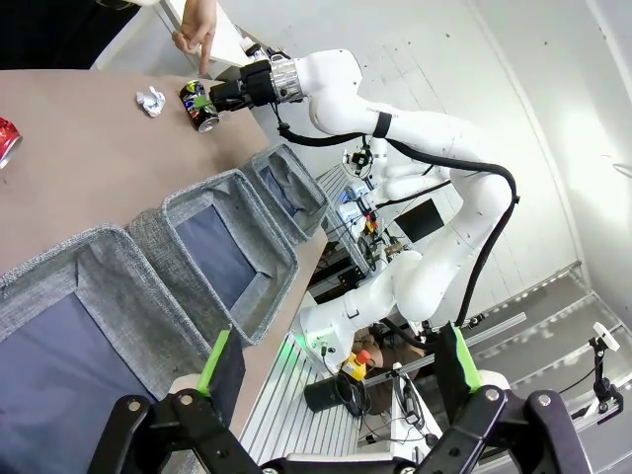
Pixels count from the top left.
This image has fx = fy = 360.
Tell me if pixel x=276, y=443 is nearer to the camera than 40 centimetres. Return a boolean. false
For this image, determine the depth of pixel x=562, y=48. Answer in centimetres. 182.5 centimetres
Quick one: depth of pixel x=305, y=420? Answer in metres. 0.831 metres
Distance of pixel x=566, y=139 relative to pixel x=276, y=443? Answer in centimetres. 317.0 centimetres
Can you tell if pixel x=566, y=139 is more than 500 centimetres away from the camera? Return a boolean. false
